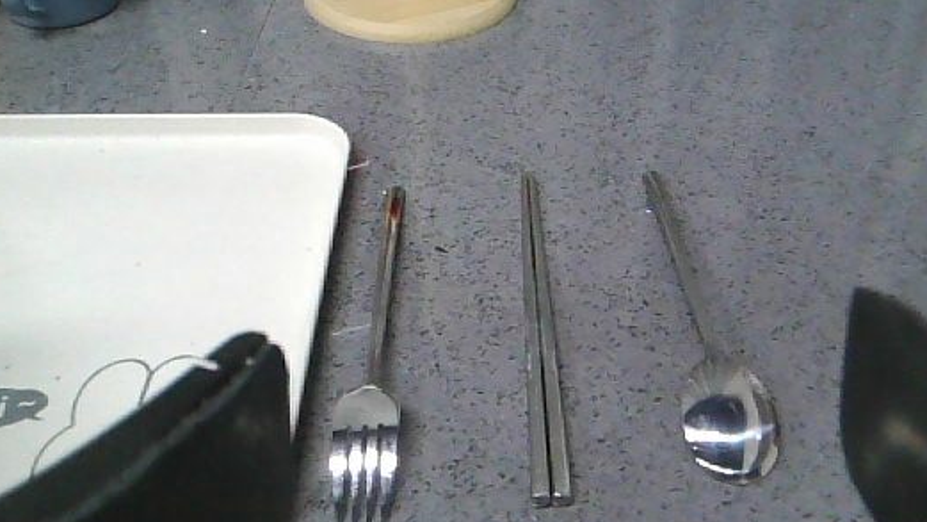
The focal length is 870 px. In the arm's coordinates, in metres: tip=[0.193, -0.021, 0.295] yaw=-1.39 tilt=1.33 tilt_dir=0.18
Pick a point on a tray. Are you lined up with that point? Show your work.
Tray: pixel (152, 223)
Spot straight below the gripper: below the image
Gap right in the image ≈ -0.199 m
Gap up in the image ≈ 0.249 m
Image right, in the arm's axes = (cos(yaw), sin(yaw)) = (cos(-1.39), sin(-1.39)) = (0.180, -0.984)
Image up, in the arm's axes = (-sin(yaw), cos(yaw)) = (0.984, 0.180)
Move = gap right × image right + gap up × image up = -0.199 × (0.180, -0.984) + 0.249 × (0.984, 0.180) = (0.209, 0.241) m
Goal = tip + move = (0.193, -0.021) + (0.209, 0.241) = (0.402, 0.220) m
Length of the move = √(0.209² + 0.241²) = 0.319 m
Lined up (within 0.02 m)? 0.319 ≥ 0.02, so no
